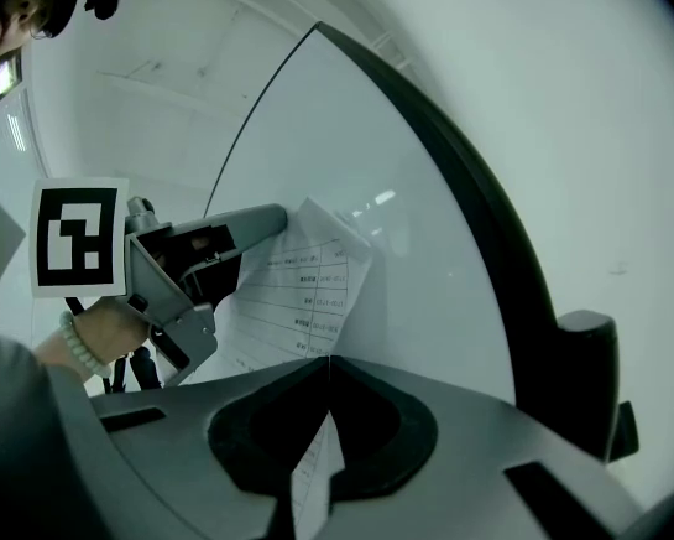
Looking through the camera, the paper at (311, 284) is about 5.7 inches away.
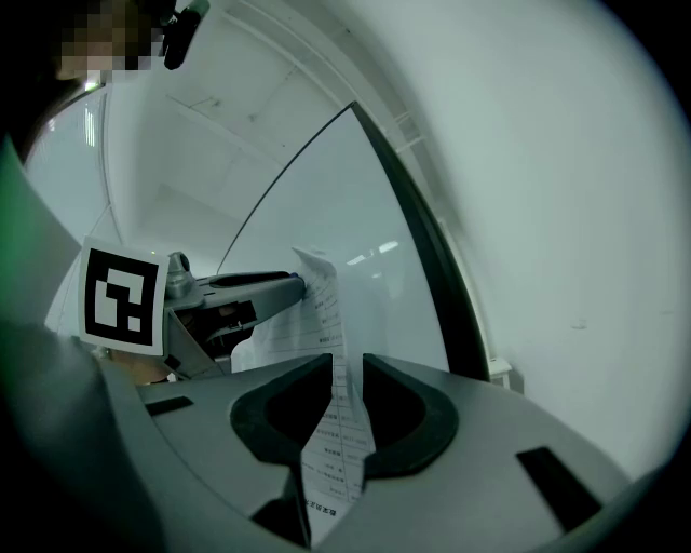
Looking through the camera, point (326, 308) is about 5.9 inches away.
